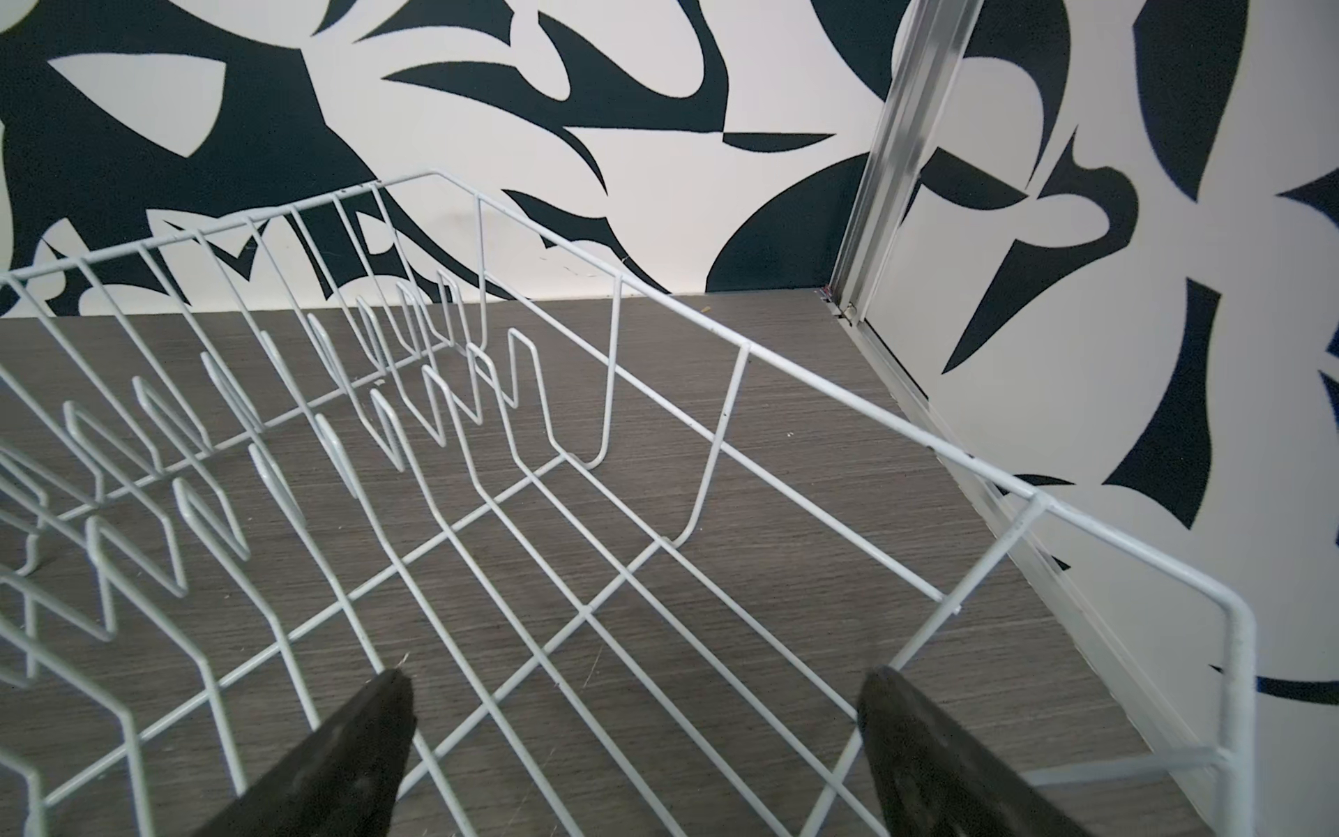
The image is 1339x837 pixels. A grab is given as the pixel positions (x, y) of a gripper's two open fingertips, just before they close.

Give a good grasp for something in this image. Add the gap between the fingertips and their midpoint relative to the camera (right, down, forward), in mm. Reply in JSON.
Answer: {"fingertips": [[142, 656], [211, 606]], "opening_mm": 27, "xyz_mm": [-210, 88, 214]}

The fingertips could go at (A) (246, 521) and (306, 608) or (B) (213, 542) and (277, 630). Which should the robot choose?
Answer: B

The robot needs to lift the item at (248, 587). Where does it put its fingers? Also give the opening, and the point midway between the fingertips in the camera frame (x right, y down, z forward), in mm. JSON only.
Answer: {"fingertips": [[216, 602], [274, 561]], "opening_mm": 26, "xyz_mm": [-195, 73, 233]}

